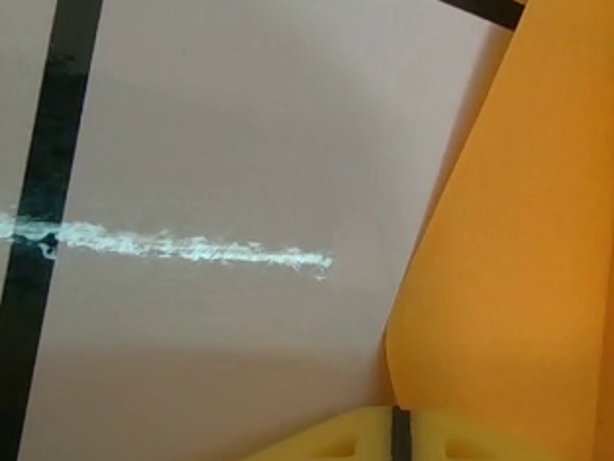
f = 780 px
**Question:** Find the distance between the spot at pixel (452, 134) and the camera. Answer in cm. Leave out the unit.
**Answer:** 9.8

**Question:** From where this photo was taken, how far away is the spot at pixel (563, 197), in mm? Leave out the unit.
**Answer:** 109

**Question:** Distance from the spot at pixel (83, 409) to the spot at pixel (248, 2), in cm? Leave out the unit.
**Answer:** 4.3

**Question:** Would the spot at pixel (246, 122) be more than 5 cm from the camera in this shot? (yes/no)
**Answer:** Yes

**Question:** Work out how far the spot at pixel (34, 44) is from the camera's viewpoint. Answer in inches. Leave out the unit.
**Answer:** 2.7

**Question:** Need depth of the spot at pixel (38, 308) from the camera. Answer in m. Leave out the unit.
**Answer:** 0.073

